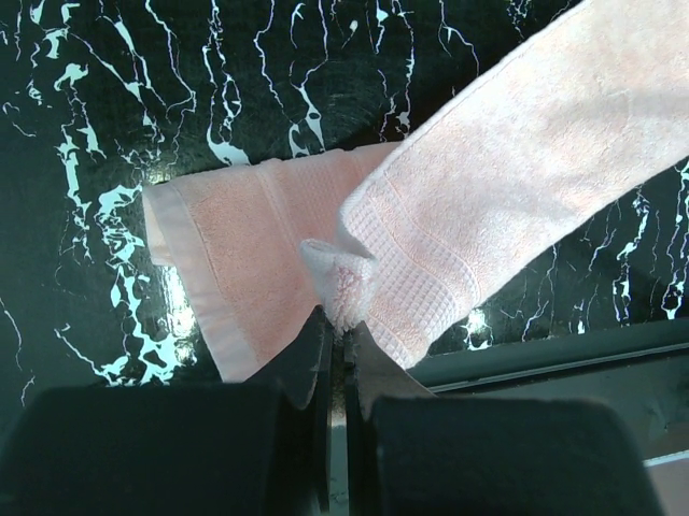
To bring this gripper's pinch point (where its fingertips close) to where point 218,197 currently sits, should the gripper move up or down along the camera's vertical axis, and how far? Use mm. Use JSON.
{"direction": "up", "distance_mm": 60}

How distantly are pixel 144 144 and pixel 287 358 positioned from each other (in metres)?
0.238

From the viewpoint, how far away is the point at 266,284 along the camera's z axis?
0.256m

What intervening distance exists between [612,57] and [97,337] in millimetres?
421

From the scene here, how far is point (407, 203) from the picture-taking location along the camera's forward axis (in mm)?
238

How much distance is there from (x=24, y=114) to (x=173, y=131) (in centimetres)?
8.6

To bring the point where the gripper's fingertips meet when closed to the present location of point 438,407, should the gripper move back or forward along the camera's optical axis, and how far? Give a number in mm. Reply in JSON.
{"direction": "back", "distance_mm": 116}

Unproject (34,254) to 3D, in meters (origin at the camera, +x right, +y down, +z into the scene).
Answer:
(-0.205, -0.005, 0.274)

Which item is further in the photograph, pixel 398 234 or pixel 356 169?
pixel 356 169

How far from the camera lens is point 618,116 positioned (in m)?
0.295

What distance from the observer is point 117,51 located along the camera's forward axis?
0.257 metres

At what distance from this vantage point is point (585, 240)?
36.8cm

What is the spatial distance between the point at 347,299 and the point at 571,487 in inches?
4.05

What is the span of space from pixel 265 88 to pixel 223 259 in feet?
0.394

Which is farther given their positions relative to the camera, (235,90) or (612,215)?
(612,215)

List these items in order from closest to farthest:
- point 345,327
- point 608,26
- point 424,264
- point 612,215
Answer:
point 345,327 < point 424,264 < point 608,26 < point 612,215

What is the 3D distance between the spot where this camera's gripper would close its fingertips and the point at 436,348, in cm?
23.3

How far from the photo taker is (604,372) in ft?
1.344

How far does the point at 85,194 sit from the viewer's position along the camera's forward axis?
272mm

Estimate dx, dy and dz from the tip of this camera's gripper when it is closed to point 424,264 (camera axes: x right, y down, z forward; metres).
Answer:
(0.044, -0.018, 0.075)

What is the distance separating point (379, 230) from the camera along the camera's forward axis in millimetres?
225

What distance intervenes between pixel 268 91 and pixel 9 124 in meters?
0.159

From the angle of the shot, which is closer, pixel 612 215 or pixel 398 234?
pixel 398 234

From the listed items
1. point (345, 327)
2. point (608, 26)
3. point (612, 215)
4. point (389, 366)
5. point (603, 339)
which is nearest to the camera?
point (389, 366)

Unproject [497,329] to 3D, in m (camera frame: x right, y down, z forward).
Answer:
(0.134, 0.060, 0.370)

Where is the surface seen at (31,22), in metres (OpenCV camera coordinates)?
(-0.185, -0.141, 0.244)

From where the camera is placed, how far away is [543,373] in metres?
0.397
